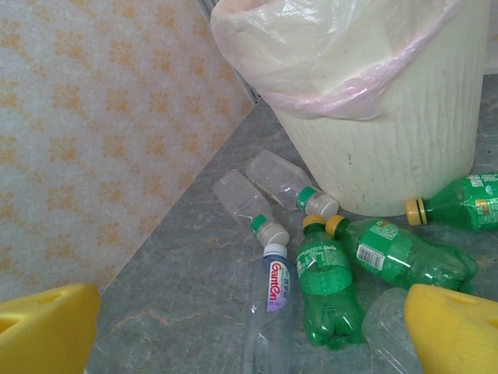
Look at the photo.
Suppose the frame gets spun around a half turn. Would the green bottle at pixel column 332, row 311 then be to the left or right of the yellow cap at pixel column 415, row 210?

right

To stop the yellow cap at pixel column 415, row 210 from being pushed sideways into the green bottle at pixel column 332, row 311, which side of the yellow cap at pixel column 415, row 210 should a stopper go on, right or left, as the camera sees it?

left

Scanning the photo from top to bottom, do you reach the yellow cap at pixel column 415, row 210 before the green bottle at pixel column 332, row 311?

yes

